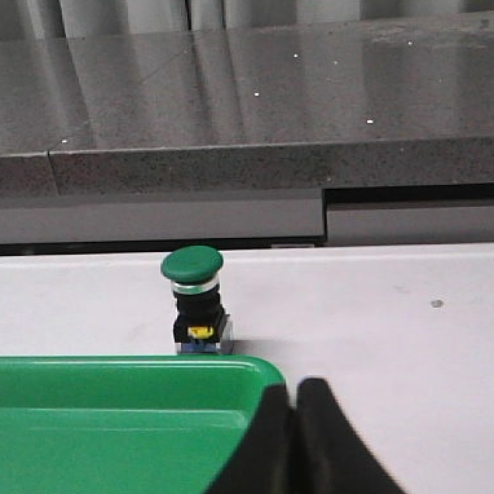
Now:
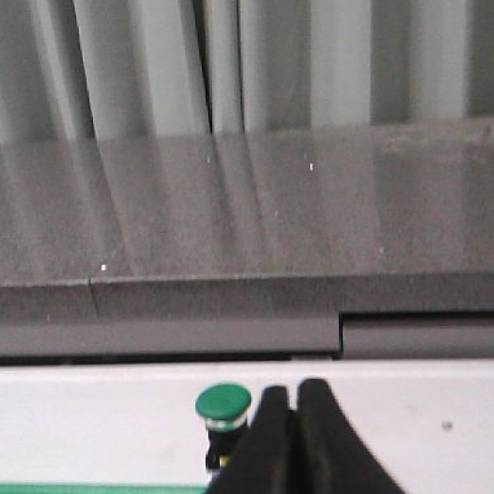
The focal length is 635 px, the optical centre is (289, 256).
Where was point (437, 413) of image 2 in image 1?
[427, 292]
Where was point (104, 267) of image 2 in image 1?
[65, 141]
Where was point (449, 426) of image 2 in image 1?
[439, 303]
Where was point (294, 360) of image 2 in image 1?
[274, 247]
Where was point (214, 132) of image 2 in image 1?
[192, 29]
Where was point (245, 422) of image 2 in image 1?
[216, 287]
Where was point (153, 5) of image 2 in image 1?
out of view
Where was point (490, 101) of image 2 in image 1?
[488, 0]
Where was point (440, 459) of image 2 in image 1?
[428, 332]
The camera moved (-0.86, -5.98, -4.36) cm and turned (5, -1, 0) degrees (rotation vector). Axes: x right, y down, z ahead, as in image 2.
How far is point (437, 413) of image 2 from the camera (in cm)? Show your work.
Match in image 1: (427, 292)
Lens distortion: small
Corrected for the turn = (427, 292) rotated by (-5, 1, 0) degrees = (440, 348)
Parallax in y = 348 − 413 = -65 px
Pixels from centre = 348 − 256 = 92 px
Depth = (focal length × move down − pixels from centre × move ahead) / parallax = (635 × (-5.98) − 92 × (-4.36)) / (-65) = (-3797.3 − (-401.12)) / (-65) = -3396.18 / (-65) = 52.2 cm
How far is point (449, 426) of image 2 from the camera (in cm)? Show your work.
Match in image 1: (439, 303)
Lens distortion: small
Corrected for the turn = (439, 303) rotated by (-5, 1, 0) degrees = (452, 360)
Parallax in y = 360 − 426 = -66 px
Pixels from centre = 360 − 256 = 104 px
Depth = (focal length × move down − pixels from centre × move ahead) / parallax = (635 × (-5.98) − 104 × (-4.36)) / (-66) = (-3797.3 − (-453.44)) / (-66) = -3343.86 / (-66) = 50.7 cm
